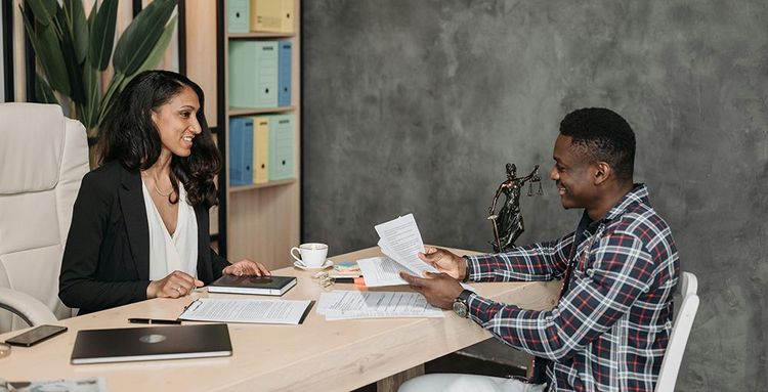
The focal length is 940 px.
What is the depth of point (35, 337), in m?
1.956
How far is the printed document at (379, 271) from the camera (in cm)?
249.9
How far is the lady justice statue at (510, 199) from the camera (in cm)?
304.1
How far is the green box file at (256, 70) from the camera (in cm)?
440.6
